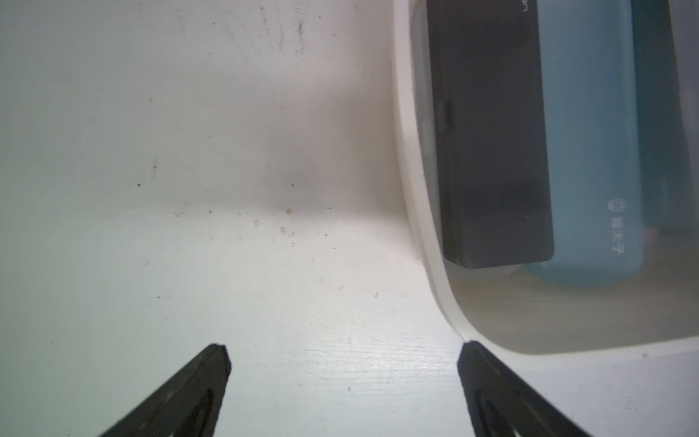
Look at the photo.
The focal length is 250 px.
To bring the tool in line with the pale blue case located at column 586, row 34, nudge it right.
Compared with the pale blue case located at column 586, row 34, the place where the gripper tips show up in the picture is lower.
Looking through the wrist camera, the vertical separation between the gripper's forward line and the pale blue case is 11.9 centimeters up.
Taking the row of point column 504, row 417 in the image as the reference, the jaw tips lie above it.
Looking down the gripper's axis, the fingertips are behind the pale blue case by 15.4 centimeters.
